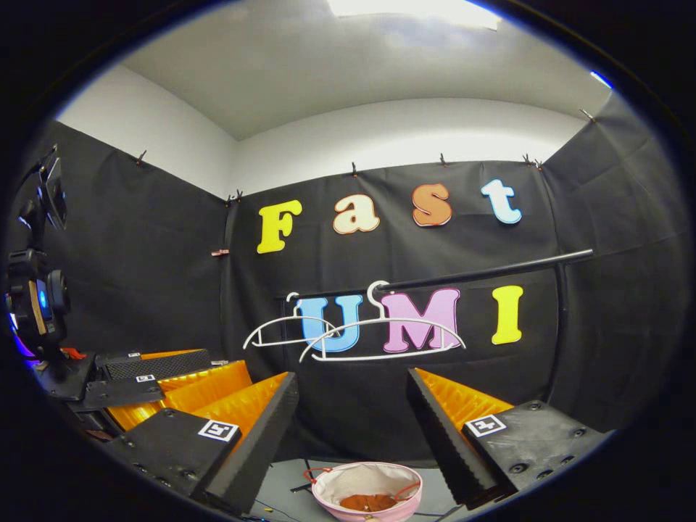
**Question:** Which is closer: the surface at (191, 301), the surface at (222, 120)?
(A) the surface at (222, 120)
(B) the surface at (191, 301)
**Answer:** B

**Question:** Find the distance between the surface at (317, 150) and the camera.
(A) 238.2 cm
(B) 130.6 cm
**Answer:** B

**Question:** How much distance separates the camera from the surface at (440, 373)?
(A) 129.1 cm
(B) 72.3 cm
**Answer:** B

